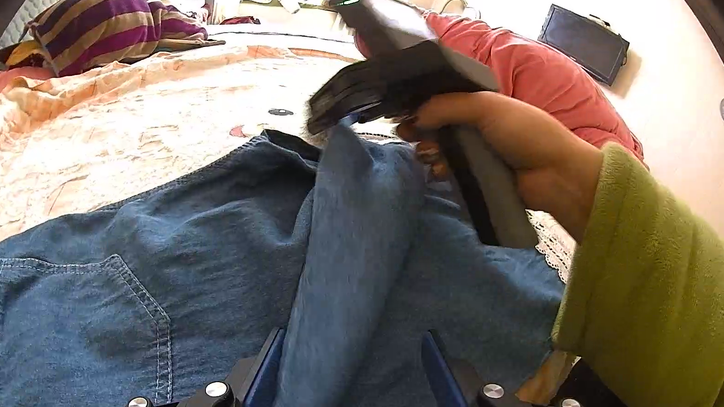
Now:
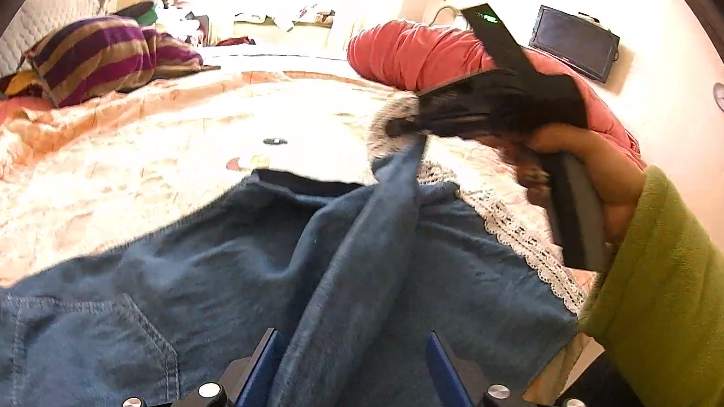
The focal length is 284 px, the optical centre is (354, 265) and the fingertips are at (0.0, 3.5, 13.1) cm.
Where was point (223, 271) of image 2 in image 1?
[225, 232]
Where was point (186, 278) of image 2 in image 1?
[184, 238]
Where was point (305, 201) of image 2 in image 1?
[313, 168]
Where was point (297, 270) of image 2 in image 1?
[305, 238]
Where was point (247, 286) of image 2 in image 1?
[253, 250]
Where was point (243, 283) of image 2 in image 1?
[248, 247]
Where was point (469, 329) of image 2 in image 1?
[480, 306]
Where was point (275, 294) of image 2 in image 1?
[283, 262]
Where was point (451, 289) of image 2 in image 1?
[458, 266]
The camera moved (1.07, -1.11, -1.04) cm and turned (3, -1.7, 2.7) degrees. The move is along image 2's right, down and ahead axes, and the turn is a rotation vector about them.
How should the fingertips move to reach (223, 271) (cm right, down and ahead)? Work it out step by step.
In image 1: (225, 232)
Lens distortion: too large to triangulate
Estimated depth ≈ 15.0 cm
Right of the camera ≈ -7.5 cm
Down from the camera ≈ 0.4 cm
Offset = (right, down, depth) - fingertips = (-7.5, 0.4, 15.0) - (0.0, 3.5, 13.1) = (-7.5, -3.1, 1.9) cm
Is that point where the fingertips would close? no
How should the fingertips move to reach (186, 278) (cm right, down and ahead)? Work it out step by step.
In image 1: (184, 238)
Lens distortion: too large to triangulate
Estimated depth ≈ 14.4 cm
Right of the camera ≈ -9.7 cm
Down from the camera ≈ 0.8 cm
Offset = (right, down, depth) - fingertips = (-9.7, 0.8, 14.4) - (0.0, 3.5, 13.1) = (-9.7, -2.7, 1.3) cm
Is that point where the fingertips would close? no
